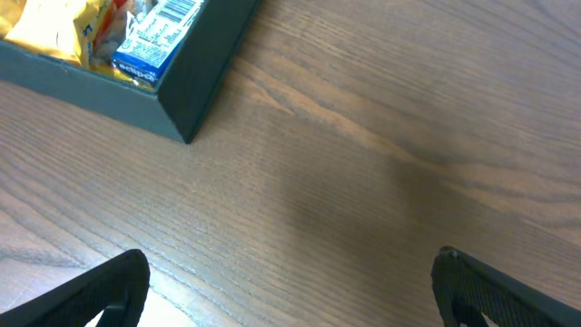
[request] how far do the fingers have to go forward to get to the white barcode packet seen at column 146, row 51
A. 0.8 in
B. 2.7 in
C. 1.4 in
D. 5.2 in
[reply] D. 5.2 in
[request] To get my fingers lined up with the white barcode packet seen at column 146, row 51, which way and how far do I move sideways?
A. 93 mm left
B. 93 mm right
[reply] A. 93 mm left
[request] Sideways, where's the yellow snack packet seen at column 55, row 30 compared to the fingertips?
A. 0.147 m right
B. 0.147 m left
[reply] B. 0.147 m left
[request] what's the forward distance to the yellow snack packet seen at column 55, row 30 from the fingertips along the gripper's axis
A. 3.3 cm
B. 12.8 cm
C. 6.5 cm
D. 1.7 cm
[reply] B. 12.8 cm
